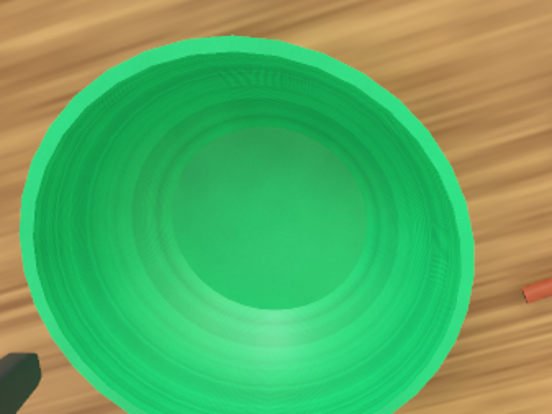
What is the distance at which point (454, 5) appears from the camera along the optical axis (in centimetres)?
15.5

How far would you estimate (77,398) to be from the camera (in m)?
0.209

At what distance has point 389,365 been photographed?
0.160 meters

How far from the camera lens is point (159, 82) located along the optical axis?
0.146 metres

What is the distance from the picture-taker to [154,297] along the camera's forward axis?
0.179m

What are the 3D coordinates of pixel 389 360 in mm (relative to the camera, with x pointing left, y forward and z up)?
(-30, 161, -41)

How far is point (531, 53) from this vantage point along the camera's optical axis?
0.511 feet

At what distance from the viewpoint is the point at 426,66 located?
161 mm

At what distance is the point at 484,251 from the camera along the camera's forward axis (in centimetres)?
17.4

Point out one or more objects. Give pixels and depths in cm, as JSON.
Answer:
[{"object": "bowl", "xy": [246, 244], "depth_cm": 17.9}]
